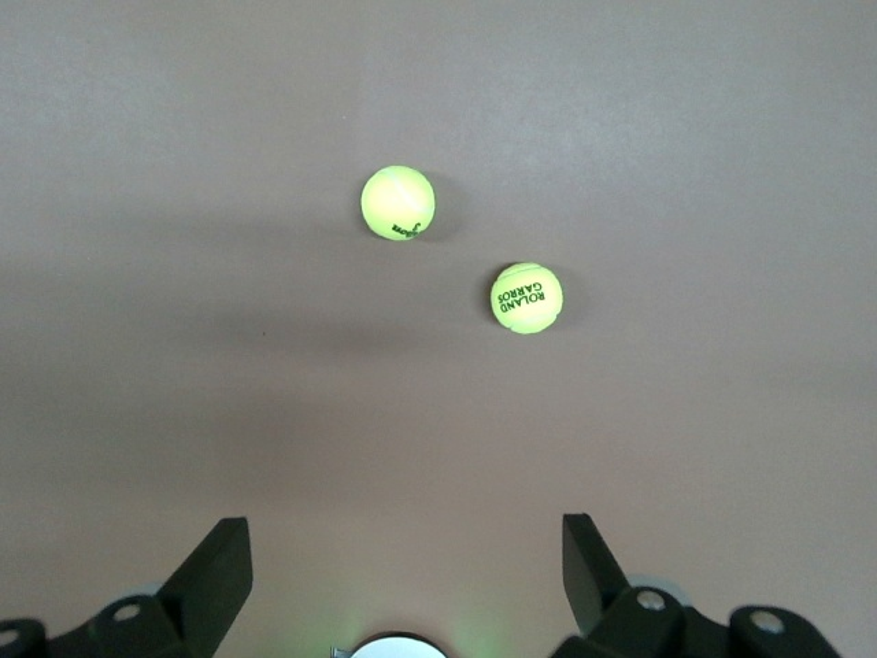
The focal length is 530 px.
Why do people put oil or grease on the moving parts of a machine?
It reduces friction so the parts move smoothly and wear out more slowly.
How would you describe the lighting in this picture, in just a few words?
Dim, with soft shadows
Please give the horizontal and the vertical move that line up the jaws with the printed ball at pixel (525, 298).
Right 9.0 cm, then up 5.2 cm
From what the wrist cam shows, up or down to be dead-on the spot at pixel (398, 202)?
Up
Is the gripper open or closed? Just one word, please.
Open
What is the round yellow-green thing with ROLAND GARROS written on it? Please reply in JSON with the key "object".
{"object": "tennis ball"}
